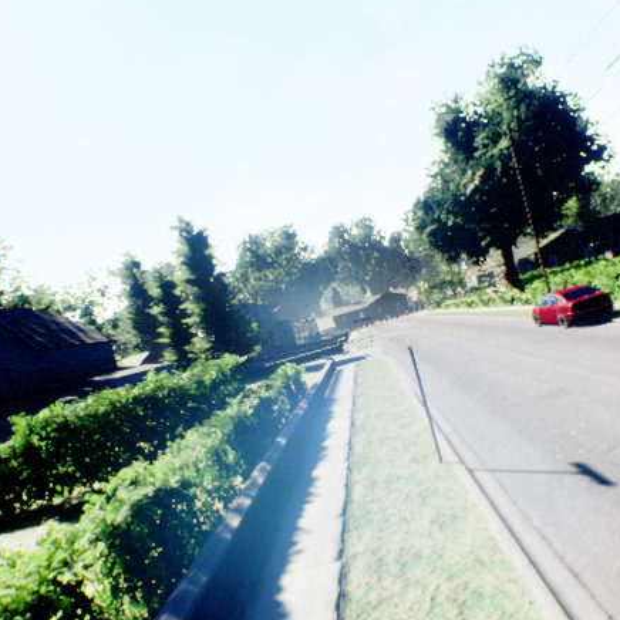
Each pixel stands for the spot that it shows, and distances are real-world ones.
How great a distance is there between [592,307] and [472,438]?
13129 mm

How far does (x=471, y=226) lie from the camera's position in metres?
50.5

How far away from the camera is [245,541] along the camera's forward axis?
247 inches

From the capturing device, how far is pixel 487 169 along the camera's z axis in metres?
44.7

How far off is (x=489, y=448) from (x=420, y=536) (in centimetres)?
333

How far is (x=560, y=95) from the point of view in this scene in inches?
1841

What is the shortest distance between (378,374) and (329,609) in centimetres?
1688

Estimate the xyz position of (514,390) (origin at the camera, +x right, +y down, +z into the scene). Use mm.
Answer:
(5550, 2213, 11939)

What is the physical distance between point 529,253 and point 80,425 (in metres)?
66.2

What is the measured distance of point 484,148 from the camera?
161ft

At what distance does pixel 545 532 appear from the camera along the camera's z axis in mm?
5137

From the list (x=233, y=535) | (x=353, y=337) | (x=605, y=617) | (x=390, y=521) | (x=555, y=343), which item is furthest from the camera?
(x=353, y=337)

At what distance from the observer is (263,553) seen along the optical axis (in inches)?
254

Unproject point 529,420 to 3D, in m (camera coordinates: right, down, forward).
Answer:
(4.65, 2.35, 9.22)

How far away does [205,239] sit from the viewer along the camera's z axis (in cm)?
4292

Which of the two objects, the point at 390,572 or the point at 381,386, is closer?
the point at 390,572

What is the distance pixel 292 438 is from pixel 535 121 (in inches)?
1842

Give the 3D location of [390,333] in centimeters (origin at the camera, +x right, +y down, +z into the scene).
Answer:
(936, 291, 5188)

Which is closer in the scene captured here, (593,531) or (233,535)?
(593,531)

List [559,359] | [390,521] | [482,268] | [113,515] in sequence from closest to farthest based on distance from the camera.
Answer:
[113,515], [390,521], [559,359], [482,268]

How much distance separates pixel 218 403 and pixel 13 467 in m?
6.69

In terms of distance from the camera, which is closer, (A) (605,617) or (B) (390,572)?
(A) (605,617)

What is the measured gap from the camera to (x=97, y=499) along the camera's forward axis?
5.76 metres
